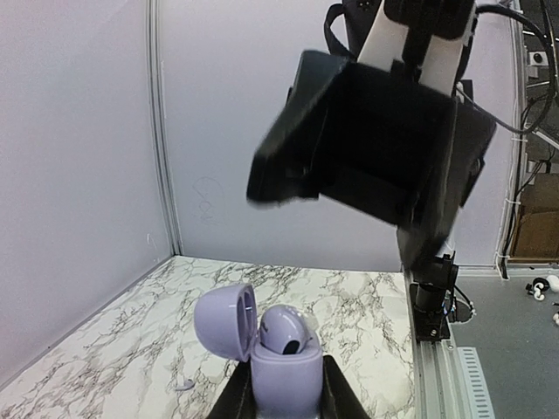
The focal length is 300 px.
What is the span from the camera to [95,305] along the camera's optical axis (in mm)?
628

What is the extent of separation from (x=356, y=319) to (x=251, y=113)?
57.6cm

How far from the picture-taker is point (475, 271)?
2.227 feet

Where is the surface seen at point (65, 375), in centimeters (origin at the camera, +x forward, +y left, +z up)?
(39.6, 41.7, -30.6)

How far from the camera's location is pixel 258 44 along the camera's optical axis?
696mm

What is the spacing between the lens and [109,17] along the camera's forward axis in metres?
0.59

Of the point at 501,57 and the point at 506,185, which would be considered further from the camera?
the point at 506,185

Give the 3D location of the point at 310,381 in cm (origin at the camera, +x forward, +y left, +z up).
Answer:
(6.8, -0.7, -4.3)

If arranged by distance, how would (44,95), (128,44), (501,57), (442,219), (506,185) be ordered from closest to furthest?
(442,219)
(44,95)
(501,57)
(506,185)
(128,44)

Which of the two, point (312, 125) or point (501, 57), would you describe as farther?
point (501, 57)

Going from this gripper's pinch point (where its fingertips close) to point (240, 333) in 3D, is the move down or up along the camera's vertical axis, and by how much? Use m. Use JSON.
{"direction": "up", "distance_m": 0.021}

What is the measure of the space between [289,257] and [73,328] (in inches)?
24.63

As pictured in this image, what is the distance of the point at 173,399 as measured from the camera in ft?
1.26

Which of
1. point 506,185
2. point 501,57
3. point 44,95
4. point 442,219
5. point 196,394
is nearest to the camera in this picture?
point 442,219

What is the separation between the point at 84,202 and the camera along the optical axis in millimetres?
613

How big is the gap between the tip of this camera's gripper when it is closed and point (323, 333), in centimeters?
47.8

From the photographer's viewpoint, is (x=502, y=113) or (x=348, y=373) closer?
(x=348, y=373)

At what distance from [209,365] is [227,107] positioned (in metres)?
0.65

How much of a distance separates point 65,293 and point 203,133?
22.79 inches

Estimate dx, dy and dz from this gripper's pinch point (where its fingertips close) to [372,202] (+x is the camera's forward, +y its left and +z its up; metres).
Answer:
(0.040, -0.040, 0.059)

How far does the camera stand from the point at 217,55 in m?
0.74

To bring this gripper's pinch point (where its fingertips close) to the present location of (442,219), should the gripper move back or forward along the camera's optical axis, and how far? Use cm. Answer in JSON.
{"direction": "back", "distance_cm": 2.2}

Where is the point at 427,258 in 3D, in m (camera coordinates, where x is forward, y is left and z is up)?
(0.073, -0.038, -0.012)

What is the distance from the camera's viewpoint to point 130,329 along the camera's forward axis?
0.55 metres

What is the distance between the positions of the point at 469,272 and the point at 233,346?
2.621 ft

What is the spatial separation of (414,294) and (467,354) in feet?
0.66

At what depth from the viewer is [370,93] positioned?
113mm
